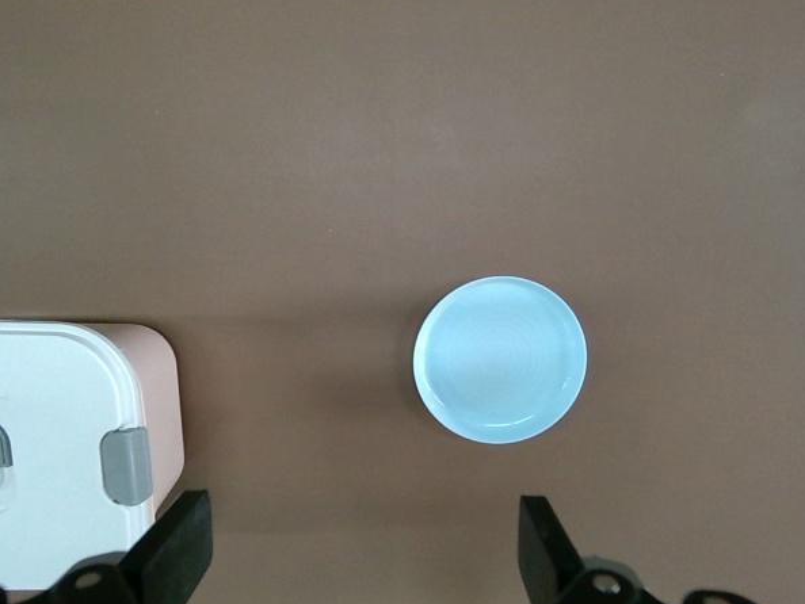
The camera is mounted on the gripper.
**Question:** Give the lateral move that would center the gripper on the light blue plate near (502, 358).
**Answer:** Right 12.2 cm

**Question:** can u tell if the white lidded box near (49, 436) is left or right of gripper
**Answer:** Left

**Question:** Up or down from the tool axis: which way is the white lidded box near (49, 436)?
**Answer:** Down

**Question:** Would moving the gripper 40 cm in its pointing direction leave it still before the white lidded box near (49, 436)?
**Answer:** No

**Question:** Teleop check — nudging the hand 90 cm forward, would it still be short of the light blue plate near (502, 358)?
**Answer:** No

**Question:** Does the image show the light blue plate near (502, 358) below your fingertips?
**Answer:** No

